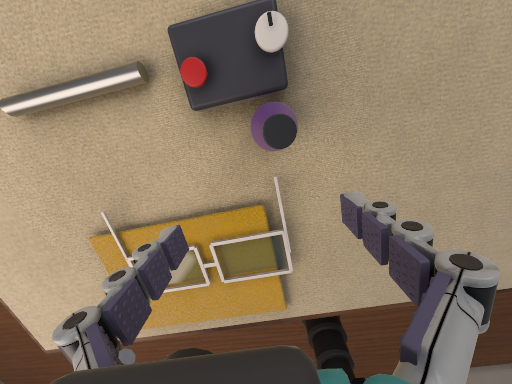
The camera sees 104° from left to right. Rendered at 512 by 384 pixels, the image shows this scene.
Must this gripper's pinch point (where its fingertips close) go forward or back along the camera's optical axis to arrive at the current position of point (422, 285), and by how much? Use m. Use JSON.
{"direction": "back", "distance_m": 0.074}

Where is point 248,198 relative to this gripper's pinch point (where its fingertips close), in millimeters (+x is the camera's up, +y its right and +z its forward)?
(10, -18, 253)

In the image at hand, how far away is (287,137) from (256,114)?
3.15 inches

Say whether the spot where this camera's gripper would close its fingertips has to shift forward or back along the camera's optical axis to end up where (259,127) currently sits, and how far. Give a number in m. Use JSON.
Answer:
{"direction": "forward", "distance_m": 0.071}

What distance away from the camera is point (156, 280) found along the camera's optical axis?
0.112 metres

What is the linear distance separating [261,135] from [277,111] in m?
0.030

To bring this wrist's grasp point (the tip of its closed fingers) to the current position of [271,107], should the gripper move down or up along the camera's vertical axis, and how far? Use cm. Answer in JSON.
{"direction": "up", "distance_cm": 11.7}

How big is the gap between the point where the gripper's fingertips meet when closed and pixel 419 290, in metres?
0.094

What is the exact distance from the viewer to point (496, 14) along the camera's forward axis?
0.957ft

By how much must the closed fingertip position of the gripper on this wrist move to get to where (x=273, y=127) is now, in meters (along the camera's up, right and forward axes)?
(0.078, 0.012, 0.024)

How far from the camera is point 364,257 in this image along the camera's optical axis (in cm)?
44.3

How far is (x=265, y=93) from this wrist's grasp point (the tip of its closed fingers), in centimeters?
22.1

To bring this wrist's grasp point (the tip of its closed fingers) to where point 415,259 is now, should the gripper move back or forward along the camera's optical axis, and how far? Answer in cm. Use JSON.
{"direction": "back", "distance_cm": 7.5}

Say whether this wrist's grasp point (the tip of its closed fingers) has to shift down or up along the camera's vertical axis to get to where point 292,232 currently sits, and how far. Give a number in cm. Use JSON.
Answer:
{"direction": "down", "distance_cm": 6.3}

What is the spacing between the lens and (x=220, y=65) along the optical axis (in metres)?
0.279

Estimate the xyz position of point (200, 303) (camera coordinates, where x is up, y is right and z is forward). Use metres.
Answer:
(-0.265, -0.132, 0.477)

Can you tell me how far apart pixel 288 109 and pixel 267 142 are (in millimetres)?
80

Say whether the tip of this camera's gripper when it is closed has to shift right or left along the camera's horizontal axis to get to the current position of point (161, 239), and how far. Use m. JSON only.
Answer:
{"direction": "left", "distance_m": 0.064}

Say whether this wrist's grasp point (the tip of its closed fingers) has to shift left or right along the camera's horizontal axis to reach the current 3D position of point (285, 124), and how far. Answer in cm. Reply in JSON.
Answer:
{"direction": "right", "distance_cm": 2.2}

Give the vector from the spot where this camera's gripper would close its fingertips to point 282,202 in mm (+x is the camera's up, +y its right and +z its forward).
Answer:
(2, 50, 254)
